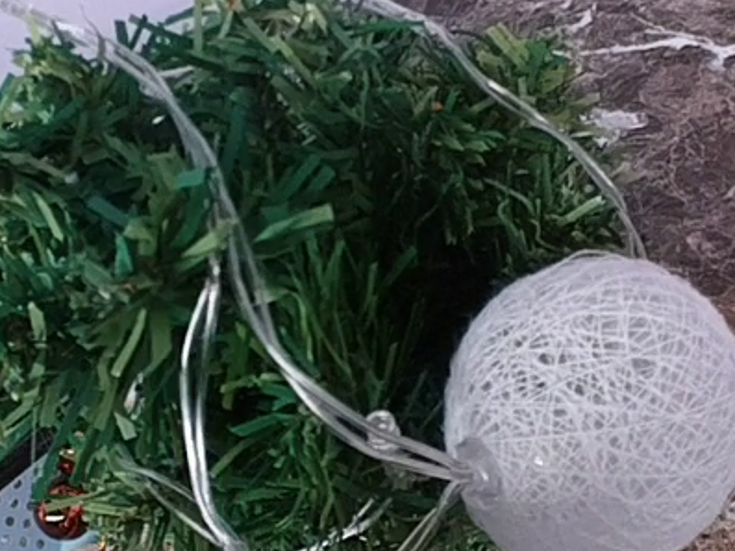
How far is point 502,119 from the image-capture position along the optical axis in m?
0.132

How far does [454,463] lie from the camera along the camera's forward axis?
3.53 inches

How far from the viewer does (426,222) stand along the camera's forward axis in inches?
4.75

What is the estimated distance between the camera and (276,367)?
0.296 feet

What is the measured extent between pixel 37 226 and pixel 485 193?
84 millimetres

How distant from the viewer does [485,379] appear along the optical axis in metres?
0.091

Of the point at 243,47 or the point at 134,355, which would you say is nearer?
the point at 134,355

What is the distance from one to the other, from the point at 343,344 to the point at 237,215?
0.085ft

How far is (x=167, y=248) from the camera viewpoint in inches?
3.10

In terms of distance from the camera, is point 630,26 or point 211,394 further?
point 630,26

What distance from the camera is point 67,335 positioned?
0.089 metres

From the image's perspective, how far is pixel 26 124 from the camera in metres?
0.082

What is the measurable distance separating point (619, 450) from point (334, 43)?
8.6 centimetres

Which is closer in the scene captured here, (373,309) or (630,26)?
(373,309)

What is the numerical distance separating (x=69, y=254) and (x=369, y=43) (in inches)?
2.87

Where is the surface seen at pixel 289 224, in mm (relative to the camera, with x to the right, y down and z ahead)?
(-11, -7, 87)

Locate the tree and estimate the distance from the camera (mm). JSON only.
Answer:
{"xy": [106, 211], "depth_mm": 79}

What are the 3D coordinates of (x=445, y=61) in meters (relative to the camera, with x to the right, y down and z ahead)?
(0.018, -0.046, 0.131)

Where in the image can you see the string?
(189, 378)
